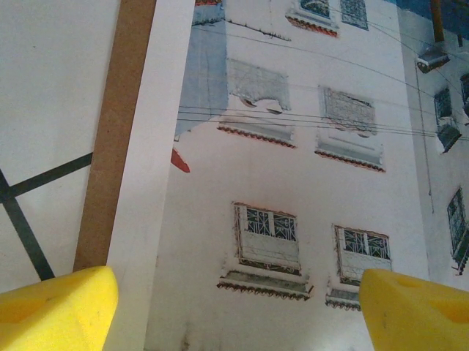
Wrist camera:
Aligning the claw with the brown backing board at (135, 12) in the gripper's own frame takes 4.3 cm to the left and 8.1 cm up.
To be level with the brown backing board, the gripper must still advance 7.2 cm.
